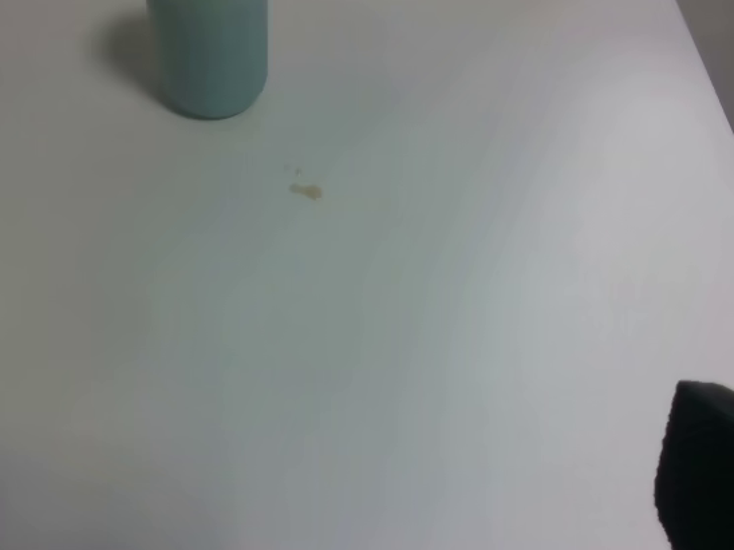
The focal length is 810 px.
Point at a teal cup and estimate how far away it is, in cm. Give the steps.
Pixel: (202, 23)
Edges: (153, 30), (268, 30)
Span in pixels = 268 - 153 = 115 px
True span ≈ 6.4 cm
Distance from the camera = focal length · true span / span in pixels = 810 · 6.4 / 115 = 45.1 cm
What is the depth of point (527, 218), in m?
0.46
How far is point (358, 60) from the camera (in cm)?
53.5
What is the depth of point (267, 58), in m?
0.53
